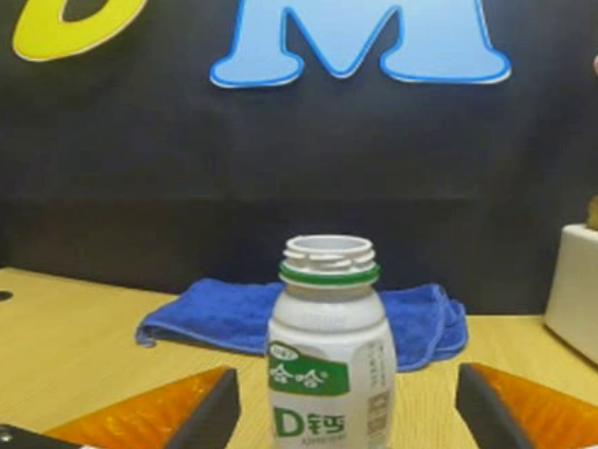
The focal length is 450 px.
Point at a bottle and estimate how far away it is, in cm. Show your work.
Location: (326, 351)
Opposite edges: (268, 368), (394, 368)
Size in pixels = 394 - 268 = 126 px
Real size: about 5.6 cm
Distance = focal length * real size / size in pixels = 450 * 5.6 / 126 = 20.0 cm
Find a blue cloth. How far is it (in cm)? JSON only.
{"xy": [216, 316], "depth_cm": 43.1}
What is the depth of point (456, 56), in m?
0.49
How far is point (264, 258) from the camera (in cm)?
58.6
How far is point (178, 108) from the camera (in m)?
0.56
